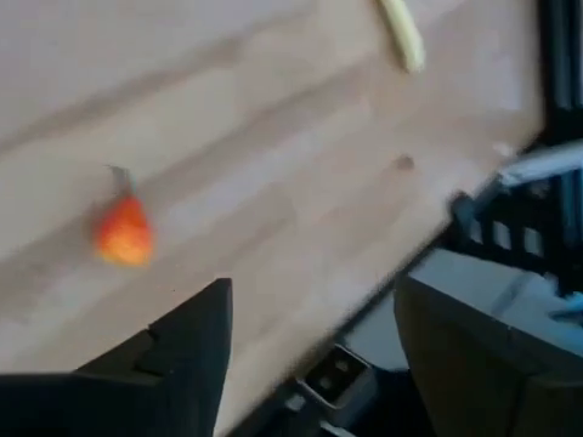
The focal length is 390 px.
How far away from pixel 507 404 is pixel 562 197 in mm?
580

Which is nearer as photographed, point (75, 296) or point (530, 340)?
point (530, 340)

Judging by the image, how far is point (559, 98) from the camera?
1.573 ft

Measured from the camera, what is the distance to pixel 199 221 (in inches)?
9.33

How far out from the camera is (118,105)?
19.8 centimetres

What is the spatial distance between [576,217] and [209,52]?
56.8 cm

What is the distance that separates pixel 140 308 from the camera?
8.79 inches

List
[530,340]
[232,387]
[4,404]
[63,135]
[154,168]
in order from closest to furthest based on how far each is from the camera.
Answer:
[4,404] < [530,340] < [63,135] < [154,168] < [232,387]

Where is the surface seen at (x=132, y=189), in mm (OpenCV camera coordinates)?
(-86, -15, 210)

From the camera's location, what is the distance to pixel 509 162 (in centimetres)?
46.2

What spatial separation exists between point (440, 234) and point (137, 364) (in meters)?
0.382

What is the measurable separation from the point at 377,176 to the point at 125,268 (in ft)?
0.683

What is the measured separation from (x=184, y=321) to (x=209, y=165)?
0.168 metres

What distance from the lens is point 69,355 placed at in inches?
8.00

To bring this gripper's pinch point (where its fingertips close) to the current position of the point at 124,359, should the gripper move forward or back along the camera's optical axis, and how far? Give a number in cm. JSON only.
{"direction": "back", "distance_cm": 4.8}

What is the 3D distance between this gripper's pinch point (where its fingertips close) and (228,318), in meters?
0.025

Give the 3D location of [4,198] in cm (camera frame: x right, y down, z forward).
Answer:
(-13.3, -0.9, 17.4)

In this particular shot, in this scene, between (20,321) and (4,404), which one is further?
(20,321)

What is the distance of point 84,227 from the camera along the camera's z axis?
0.198 m

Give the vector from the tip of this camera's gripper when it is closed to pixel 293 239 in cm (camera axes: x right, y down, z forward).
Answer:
(-0.5, -0.5, 17.5)

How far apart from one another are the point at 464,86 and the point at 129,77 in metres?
0.314

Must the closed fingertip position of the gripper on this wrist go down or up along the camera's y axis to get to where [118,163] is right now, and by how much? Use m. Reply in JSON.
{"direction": "up", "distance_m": 0.049}

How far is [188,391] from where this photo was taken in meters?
0.069

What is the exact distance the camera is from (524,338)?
7.2 cm

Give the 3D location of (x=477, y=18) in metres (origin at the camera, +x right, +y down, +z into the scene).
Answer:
(0.175, -0.188, 0.377)

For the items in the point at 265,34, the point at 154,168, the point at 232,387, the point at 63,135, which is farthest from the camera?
the point at 232,387
